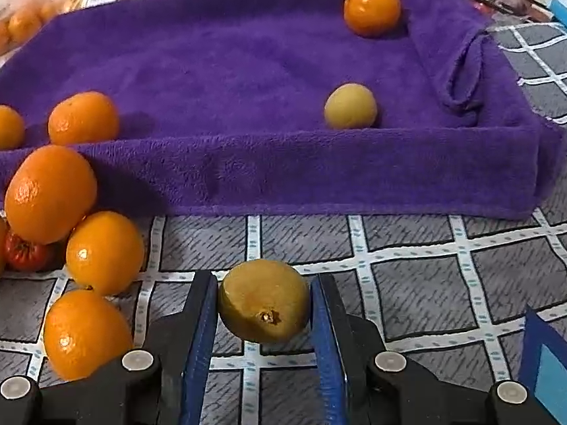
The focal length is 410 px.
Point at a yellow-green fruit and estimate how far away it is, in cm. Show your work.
Location: (264, 301)
Endpoints: (264, 259), (264, 343)
Size in pixels = 343 - 259 = 84 px
Actual size ≈ 2.4 cm
Depth = focal length · actual size / size in pixels = 410 · 2.4 / 84 = 11.7 cm
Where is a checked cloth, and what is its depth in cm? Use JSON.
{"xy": [455, 260], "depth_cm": 14.3}
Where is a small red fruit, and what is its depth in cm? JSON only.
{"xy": [28, 252], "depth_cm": 15.4}
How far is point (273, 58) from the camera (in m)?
0.26
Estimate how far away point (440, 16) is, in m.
0.23
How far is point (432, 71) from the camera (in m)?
0.22
